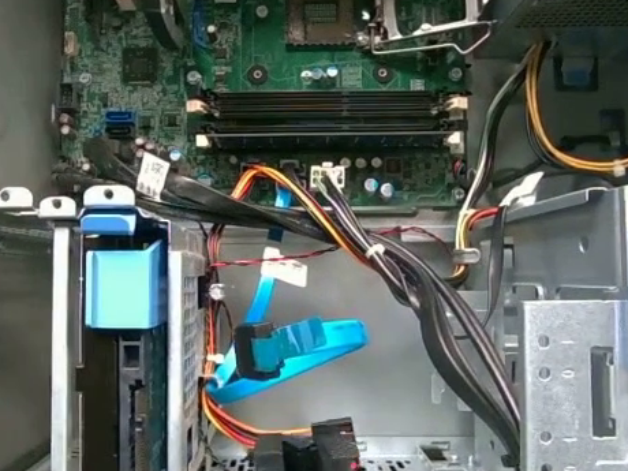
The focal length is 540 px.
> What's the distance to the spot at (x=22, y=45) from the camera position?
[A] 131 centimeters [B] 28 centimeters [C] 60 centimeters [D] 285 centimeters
B
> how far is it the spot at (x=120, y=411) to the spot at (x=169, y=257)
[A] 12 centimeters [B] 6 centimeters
B
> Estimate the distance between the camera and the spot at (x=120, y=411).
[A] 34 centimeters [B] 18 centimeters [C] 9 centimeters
B
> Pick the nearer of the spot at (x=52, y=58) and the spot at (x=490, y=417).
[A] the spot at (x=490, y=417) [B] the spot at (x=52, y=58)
A
